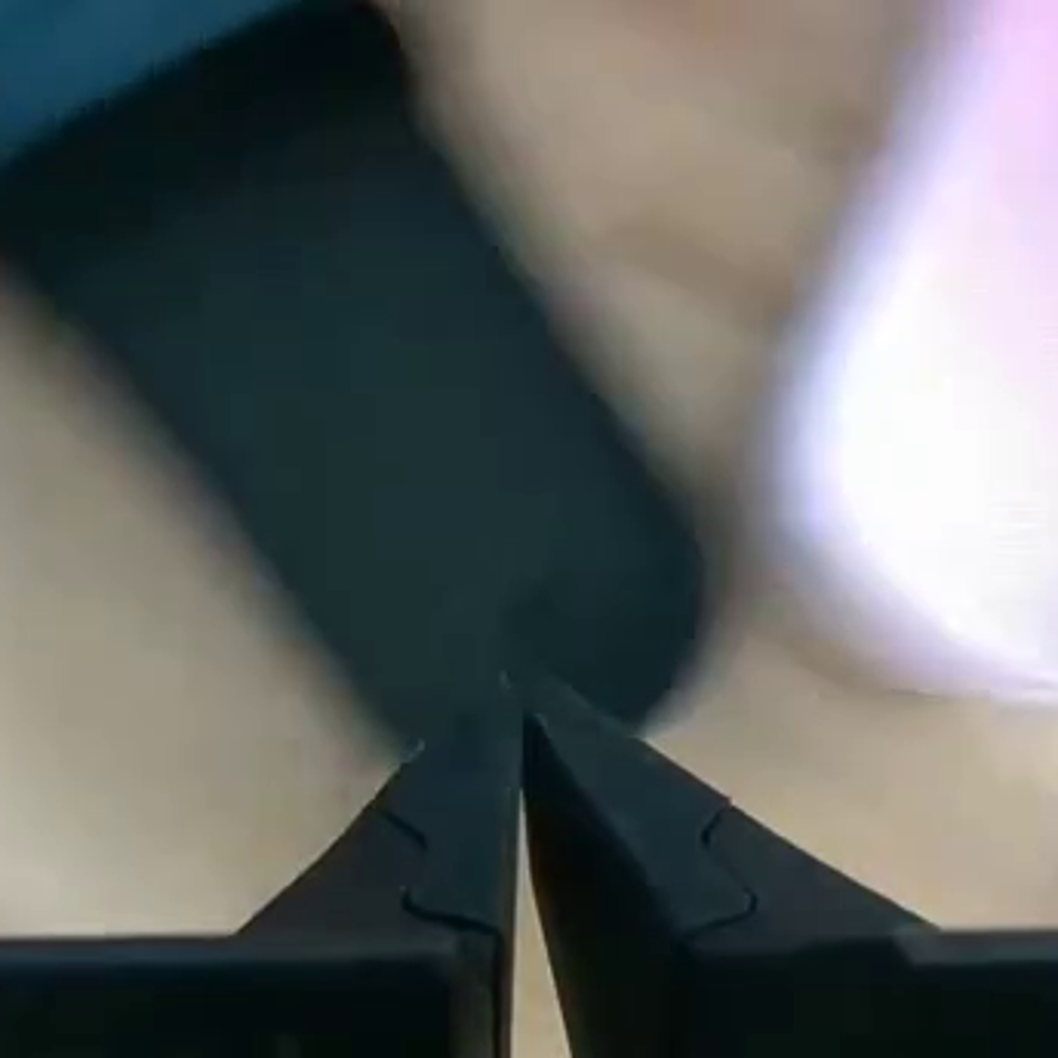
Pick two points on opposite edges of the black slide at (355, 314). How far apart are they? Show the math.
Physical span ≈ 7.8 cm
Edges: (170, 426), (494, 232)
Apparent span = sqrt((494 - 170)^2 + (426 - 232)^2) = 378 px
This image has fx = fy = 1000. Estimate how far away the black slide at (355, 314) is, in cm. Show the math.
Distance = focal length * physical span / apparent span = 1000 * 7.8 / 378 = 20.6 cm
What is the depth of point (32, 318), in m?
0.212
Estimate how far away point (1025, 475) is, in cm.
16.6
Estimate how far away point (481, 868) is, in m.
0.066
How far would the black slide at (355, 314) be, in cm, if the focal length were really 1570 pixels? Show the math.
Distance = focal length * physical span / apparent span = 1570 * 7.8 / 378 = 32.4 cm
